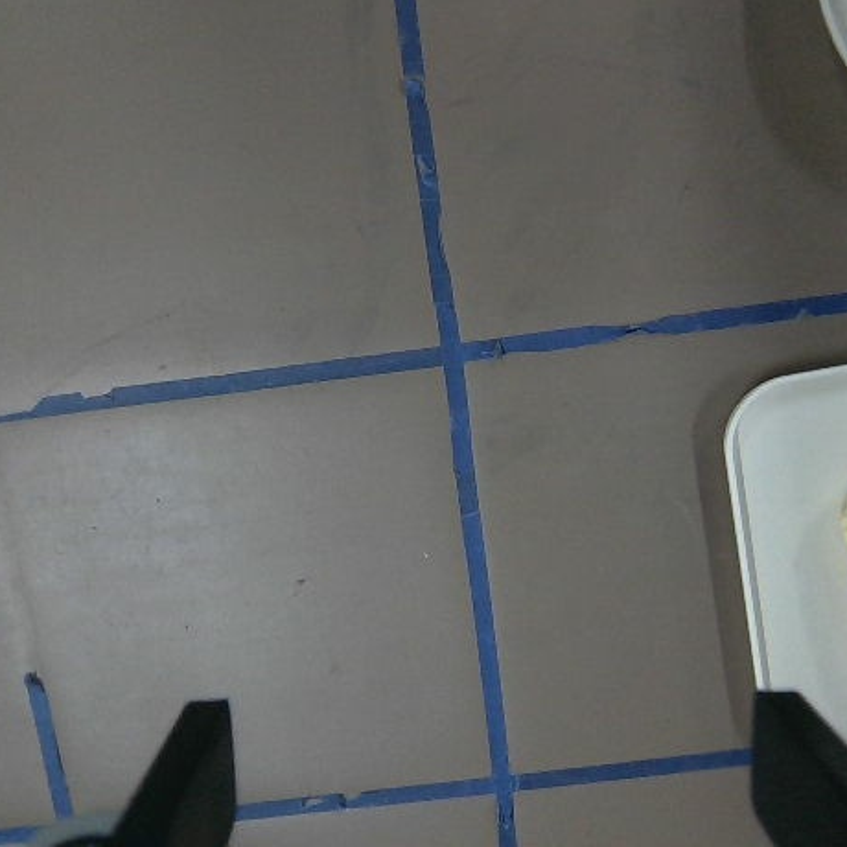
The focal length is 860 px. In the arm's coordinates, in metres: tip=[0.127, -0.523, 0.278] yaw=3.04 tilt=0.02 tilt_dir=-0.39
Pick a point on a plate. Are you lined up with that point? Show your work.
Plate: pixel (807, 433)
Spot straight below the gripper: (457, 458)
Gap right in the image ≈ 0.178 m
Gap up in the image ≈ 0.009 m
Image right, in the arm's axes = (cos(yaw), sin(yaw)) = (cos(3.04), sin(3.04)) = (-0.995, 0.101)
Image up, in the arm's axes = (-sin(yaw), cos(yaw)) = (-0.101, -0.995)
Move = gap right × image right + gap up × image up = 0.178 × (-0.995, 0.101) + 0.009 × (-0.101, -0.995) = (-0.178, 0.009) m
New position = tip + move = (0.127, -0.523) + (-0.178, 0.009) = (-0.051, -0.514) m
Distance to move = √((-0.178)² + 0.009²) = 0.178 m
Lined up (within 0.02 m)? 0.178 ≥ 0.02, so no
